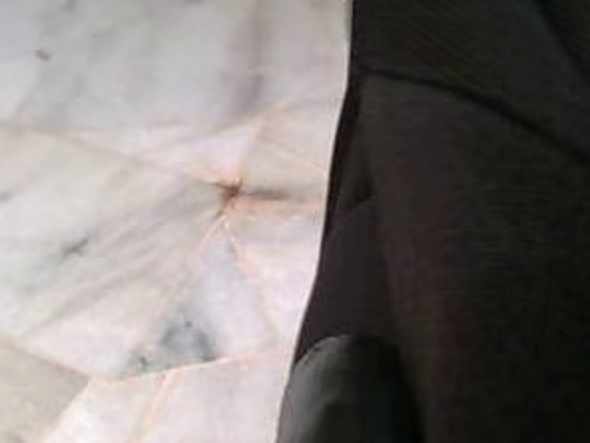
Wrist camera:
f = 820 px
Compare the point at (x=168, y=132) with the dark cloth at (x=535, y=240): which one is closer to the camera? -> The dark cloth at (x=535, y=240).
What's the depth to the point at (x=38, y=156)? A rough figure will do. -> About 46 inches.
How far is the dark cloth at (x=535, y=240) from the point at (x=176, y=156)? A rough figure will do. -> About 43 inches.
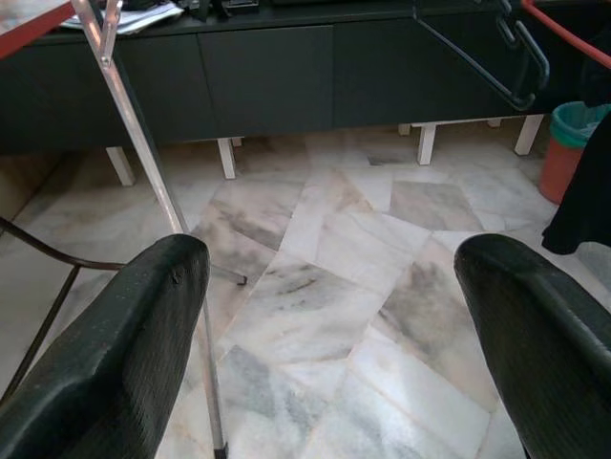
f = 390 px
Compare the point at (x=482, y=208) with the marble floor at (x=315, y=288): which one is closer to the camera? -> The marble floor at (x=315, y=288).
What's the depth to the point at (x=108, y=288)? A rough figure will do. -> About 3 inches.
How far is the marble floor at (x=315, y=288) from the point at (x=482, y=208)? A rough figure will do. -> About 24 inches.
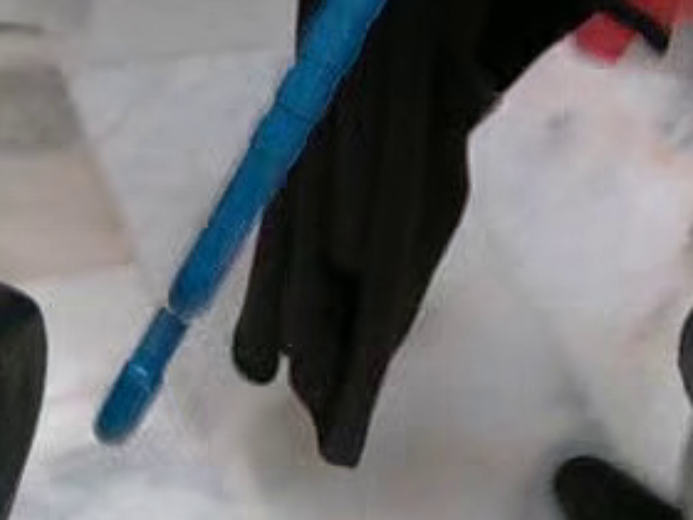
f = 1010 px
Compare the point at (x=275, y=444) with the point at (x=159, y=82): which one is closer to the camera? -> The point at (x=275, y=444).
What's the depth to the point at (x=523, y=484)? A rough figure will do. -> About 32 inches.
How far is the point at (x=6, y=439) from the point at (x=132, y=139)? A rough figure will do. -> About 34 inches.
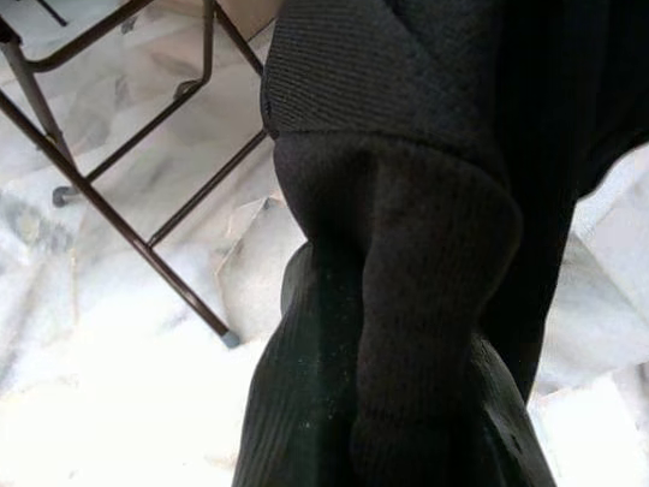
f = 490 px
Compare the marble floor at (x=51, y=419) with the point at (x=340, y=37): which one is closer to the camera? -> The point at (x=340, y=37).
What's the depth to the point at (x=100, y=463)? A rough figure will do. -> About 32 inches.
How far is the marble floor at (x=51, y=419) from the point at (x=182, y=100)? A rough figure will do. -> About 26 inches.
